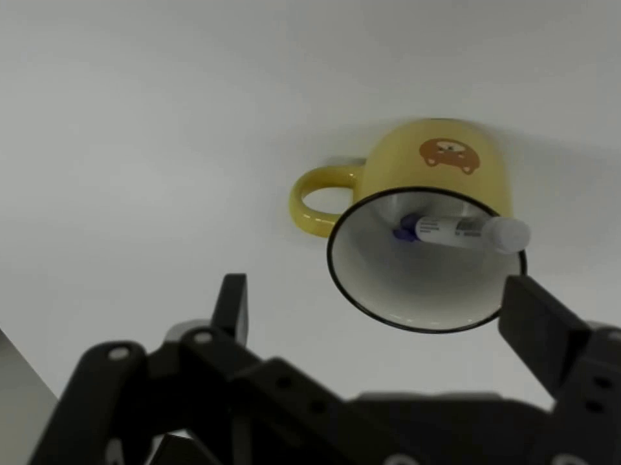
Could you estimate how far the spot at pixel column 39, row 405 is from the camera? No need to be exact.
47 inches
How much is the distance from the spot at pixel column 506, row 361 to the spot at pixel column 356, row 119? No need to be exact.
10 inches
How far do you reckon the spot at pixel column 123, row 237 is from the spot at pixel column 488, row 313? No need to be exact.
13 inches
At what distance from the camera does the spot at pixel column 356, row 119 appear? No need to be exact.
12 inches
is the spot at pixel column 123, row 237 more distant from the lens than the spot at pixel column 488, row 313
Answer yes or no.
Yes
